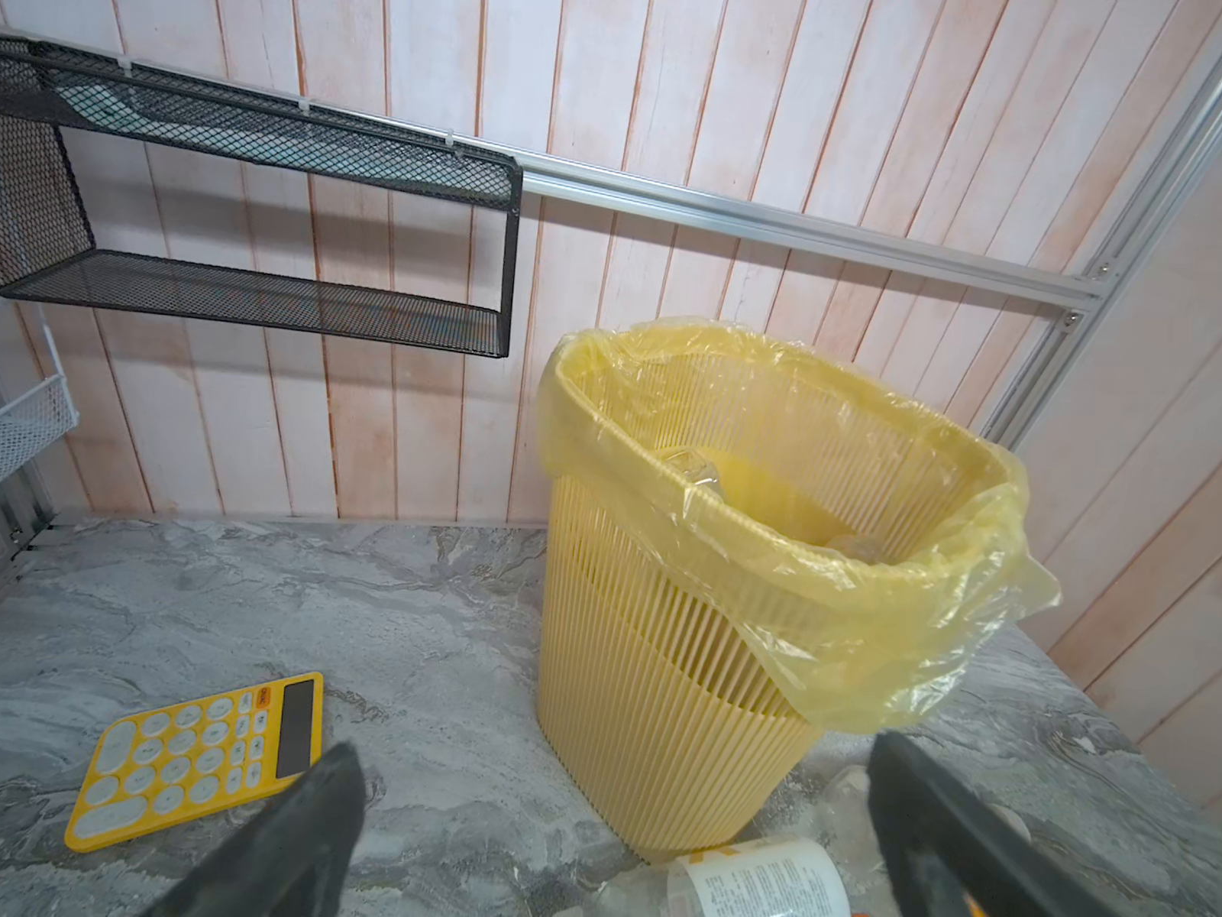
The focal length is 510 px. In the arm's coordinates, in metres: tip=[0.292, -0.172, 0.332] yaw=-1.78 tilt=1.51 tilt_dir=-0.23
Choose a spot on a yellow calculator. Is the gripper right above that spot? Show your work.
Yellow calculator: pixel (200, 756)
Spot straight below the gripper: below the picture
Error right in the picture ≈ -0.238 m
Error up in the picture ≈ 0.159 m
Picture right, in the arm's axes = (cos(yaw), sin(yaw)) = (cos(-1.78), sin(-1.78)) = (-0.208, -0.978)
Picture up, in the arm's axes = (-sin(yaw), cos(yaw)) = (0.978, -0.208)
Move = error right * picture right + error up * picture up = -0.238 * (-0.208, -0.978) + 0.159 * (0.978, -0.208) = (0.205, 0.200) m
Goal = tip + move = (0.292, -0.172) + (0.205, 0.200) = (0.497, 0.028) m
Distance to move = sqrt(0.205^2 + 0.200^2) = 0.286 m
Lined up (within 0.02 m)? 0.286 >= 0.02, so no
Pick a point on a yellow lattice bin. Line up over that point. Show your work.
Yellow lattice bin: pixel (791, 565)
Spot straight below the gripper: below the picture
Error right in the picture ≈ 0.072 m
Error up in the picture ≈ 0.094 m
Picture right, in the arm's axes = (cos(yaw), sin(yaw)) = (cos(-1.78), sin(-1.78)) = (-0.208, -0.978)
Picture up, in the arm's axes = (-sin(yaw), cos(yaw)) = (0.978, -0.208)
Move = error right * picture right + error up * picture up = 0.072 * (-0.208, -0.978) + 0.094 * (0.978, -0.208) = (0.077, -0.090) m
Goal = tip + move = (0.292, -0.172) + (0.077, -0.090) = (0.369, -0.262) m
Distance to move = sqrt(0.077^2 + (-0.090)^2) = 0.118 m
Already lined up (within 0.02 m)? 0.118 >= 0.02, so no
